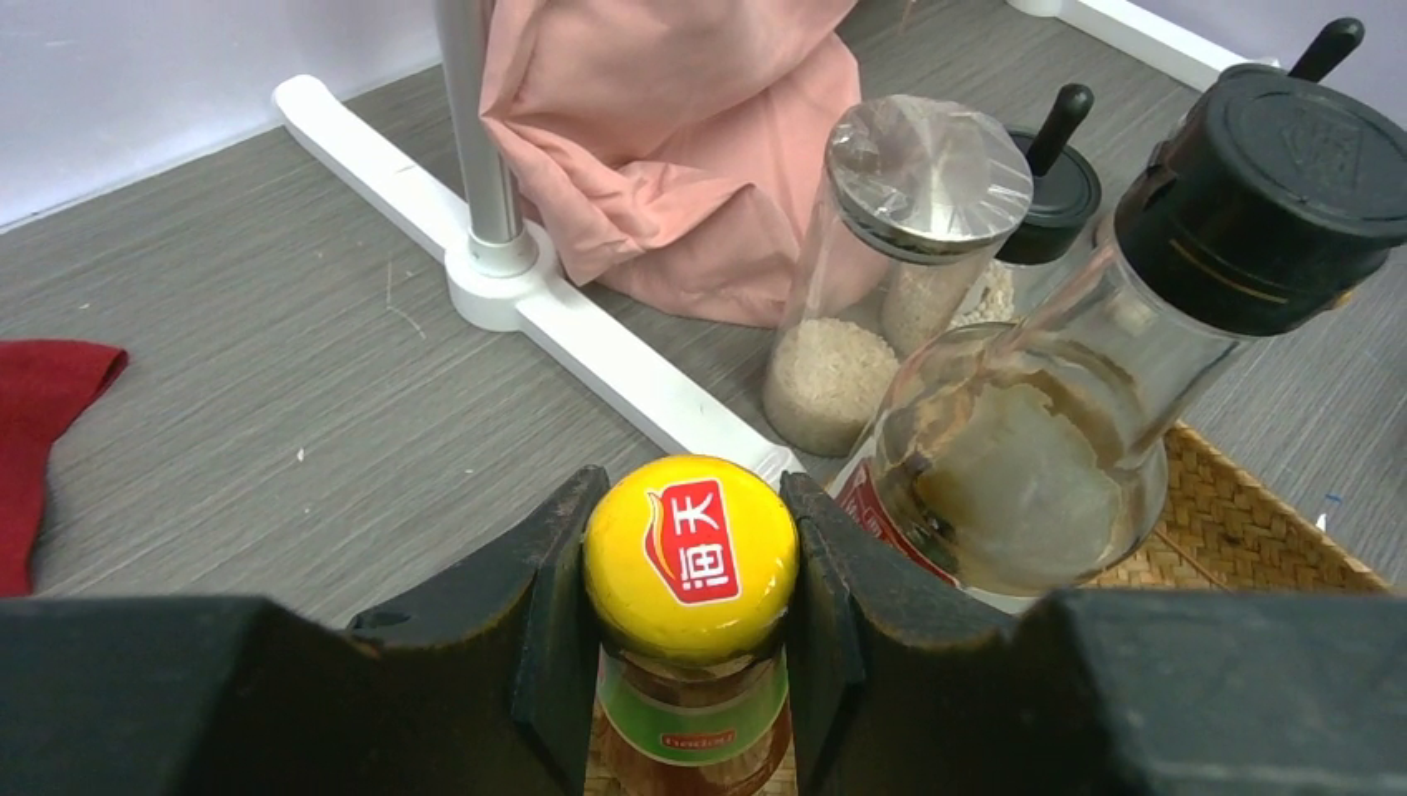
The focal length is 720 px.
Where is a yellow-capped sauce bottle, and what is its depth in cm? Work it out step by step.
Position in the image: (691, 529)
Edges: (603, 626), (780, 626)
Size in the image = 780 − 603 = 177 px
Actual size ≈ 2.5 cm
Distance from the camera = focal length × actual size ÷ size in the image = 720 × 2.5 ÷ 177 = 10.2 cm
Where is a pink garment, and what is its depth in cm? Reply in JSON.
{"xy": [661, 108], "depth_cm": 29.8}
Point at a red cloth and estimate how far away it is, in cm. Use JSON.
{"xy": [55, 372], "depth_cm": 31.4}
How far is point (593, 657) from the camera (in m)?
0.120
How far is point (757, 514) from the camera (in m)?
0.106
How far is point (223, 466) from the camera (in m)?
0.315
